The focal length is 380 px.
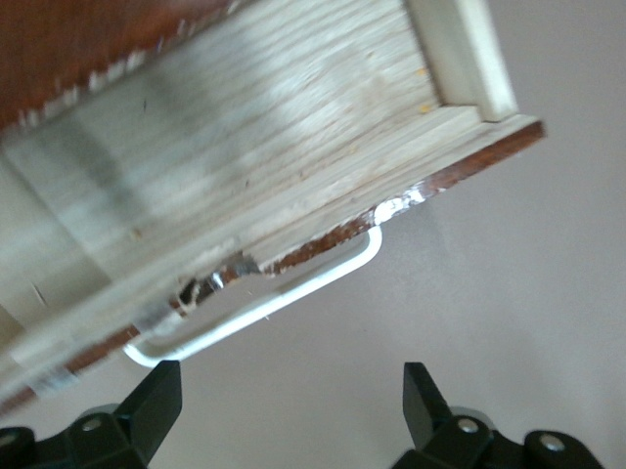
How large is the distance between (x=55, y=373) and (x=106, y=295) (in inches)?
2.24

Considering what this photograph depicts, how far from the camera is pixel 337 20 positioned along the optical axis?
20.2cm

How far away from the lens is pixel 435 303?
39.7cm

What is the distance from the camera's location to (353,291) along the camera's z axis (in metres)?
0.385

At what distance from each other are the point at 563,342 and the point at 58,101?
0.499m

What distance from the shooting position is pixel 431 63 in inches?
8.01

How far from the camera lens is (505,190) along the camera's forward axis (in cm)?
36.5

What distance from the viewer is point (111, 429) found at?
10.2 cm

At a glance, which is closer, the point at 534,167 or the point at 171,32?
the point at 171,32

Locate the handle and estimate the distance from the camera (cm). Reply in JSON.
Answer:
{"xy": [263, 298], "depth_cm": 22.7}

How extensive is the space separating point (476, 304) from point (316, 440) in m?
0.239

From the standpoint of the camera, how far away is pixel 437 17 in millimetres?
178

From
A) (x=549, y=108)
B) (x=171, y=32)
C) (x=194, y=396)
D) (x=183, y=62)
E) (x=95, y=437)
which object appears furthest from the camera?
(x=194, y=396)

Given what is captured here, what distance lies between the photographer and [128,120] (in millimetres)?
222

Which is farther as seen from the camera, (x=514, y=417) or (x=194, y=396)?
(x=514, y=417)

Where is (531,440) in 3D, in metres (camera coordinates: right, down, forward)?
(0.056, 0.053, 0.098)

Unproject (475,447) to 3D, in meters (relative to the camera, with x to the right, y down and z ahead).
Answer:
(0.041, 0.053, 0.096)

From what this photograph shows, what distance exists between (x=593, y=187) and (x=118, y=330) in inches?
16.74
